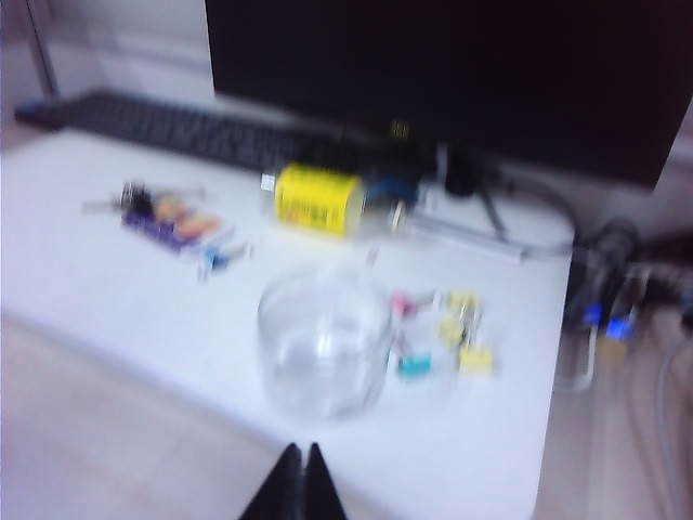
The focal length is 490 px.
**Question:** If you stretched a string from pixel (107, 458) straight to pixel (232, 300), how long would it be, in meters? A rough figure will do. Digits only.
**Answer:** 0.16

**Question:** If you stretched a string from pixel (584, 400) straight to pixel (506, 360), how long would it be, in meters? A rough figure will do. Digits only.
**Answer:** 0.11

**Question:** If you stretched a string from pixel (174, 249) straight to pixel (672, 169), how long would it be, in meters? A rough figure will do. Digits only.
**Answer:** 0.57

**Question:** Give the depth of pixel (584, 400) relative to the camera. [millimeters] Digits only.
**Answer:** 458

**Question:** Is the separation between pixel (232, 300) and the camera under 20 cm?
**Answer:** No

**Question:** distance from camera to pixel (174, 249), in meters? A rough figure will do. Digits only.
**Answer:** 0.51

